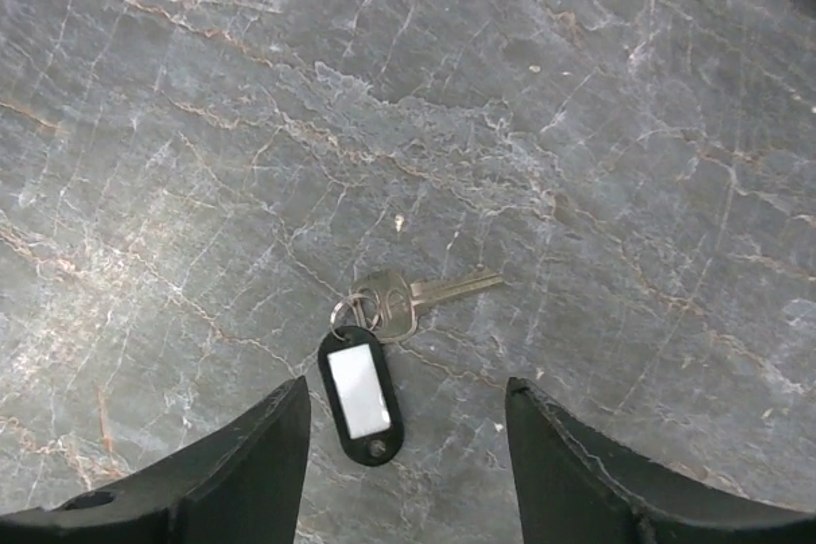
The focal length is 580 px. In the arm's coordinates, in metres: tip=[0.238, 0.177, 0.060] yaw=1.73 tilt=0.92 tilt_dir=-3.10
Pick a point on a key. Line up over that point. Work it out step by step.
Key: at (405, 299)
Going straight down, the gripper lands at: (386, 378)
Gap right in the picture ~ 0.006 m
Gap up in the picture ~ 0.027 m
Picture right, in the arm's axes = (cos(yaw), sin(yaw)) = (cos(1.73), sin(1.73)) = (-0.159, 0.987)
Picture up, in the arm's axes = (-sin(yaw), cos(yaw)) = (-0.987, -0.159)
Move = gap right * picture right + gap up * picture up = 0.006 * (-0.159, 0.987) + 0.027 * (-0.987, -0.159) = (-0.028, 0.002) m
Goal = tip + move = (0.238, 0.177) + (-0.028, 0.002) = (0.210, 0.179) m
Length of the move = sqrt((-0.028)**2 + 0.002**2) = 0.028 m
Lined up already (within 0.02 m)? 0.028 >= 0.02, so no
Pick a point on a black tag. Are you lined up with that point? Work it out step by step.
Black tag: at (350, 356)
Going straight down, the gripper lands at: (386, 378)
Gap right in the picture ~ -0.013 m
Gap up in the picture ~ 0.008 m
Picture right, in the arm's axes = (cos(yaw), sin(yaw)) = (cos(1.73), sin(1.73)) = (-0.159, 0.987)
Picture up, in the arm's axes = (-sin(yaw), cos(yaw)) = (-0.987, -0.159)
Move = gap right * picture right + gap up * picture up = -0.013 * (-0.159, 0.987) + 0.008 * (-0.987, -0.159) = (-0.006, -0.014) m
Goal = tip + move = (0.238, 0.177) + (-0.006, -0.014) = (0.232, 0.163) m
Length of the move = sqrt((-0.006)**2 + (-0.014)**2) = 0.015 m
Lined up (within 0.02 m)? 0.015 < 0.02, so yes
